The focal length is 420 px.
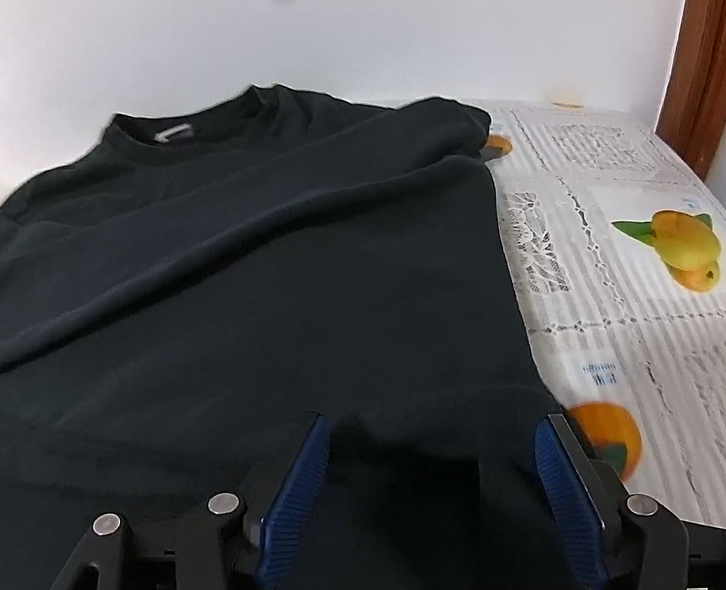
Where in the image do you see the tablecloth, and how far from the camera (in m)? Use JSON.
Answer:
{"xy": [697, 362], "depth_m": 0.149}

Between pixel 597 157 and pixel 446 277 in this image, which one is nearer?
pixel 446 277

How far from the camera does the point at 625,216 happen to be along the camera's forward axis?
0.223m

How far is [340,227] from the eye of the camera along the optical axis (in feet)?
0.683

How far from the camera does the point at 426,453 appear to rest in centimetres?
13.0

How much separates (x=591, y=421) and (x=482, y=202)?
0.126 metres

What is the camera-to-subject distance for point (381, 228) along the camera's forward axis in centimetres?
20.6

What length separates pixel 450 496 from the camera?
12.3cm

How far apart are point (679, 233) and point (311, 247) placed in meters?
0.222

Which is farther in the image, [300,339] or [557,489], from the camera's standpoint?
[300,339]

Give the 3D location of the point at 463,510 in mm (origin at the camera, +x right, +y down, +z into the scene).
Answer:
(30, 69, 120)

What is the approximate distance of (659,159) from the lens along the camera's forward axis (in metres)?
0.273

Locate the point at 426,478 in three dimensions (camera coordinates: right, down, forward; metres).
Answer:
(0.019, 0.061, 0.129)

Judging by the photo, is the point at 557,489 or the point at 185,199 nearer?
the point at 557,489

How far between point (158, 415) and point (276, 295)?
0.242 ft

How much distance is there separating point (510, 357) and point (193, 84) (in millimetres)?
375

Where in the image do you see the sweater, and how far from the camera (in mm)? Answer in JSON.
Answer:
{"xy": [220, 294], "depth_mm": 193}

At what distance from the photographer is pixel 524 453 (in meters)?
0.123

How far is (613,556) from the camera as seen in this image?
0.055 m
